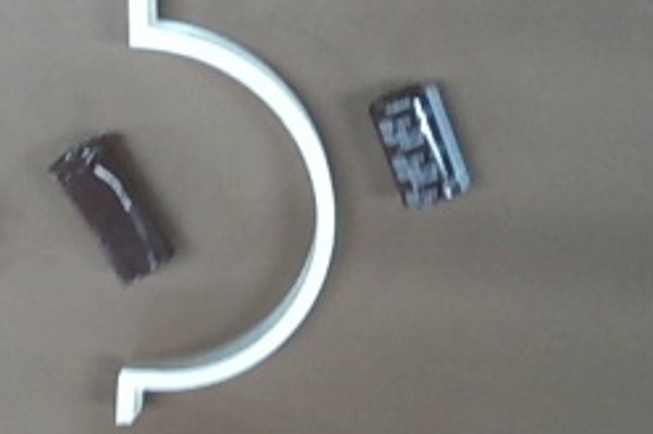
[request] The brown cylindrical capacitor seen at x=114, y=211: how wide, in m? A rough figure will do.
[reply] 0.03 m
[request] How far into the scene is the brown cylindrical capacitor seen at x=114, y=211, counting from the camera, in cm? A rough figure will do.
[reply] 44 cm
